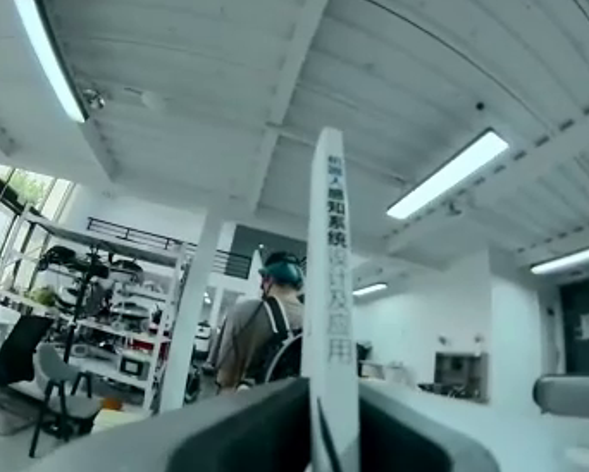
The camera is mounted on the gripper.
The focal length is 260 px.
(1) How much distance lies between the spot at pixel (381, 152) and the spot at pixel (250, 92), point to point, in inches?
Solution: 46
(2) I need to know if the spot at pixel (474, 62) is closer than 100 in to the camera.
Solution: yep
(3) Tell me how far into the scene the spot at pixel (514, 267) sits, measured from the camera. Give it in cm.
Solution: 310
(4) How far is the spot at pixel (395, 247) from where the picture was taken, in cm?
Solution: 332
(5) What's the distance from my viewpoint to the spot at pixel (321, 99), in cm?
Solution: 177
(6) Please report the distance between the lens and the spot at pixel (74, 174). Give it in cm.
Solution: 287
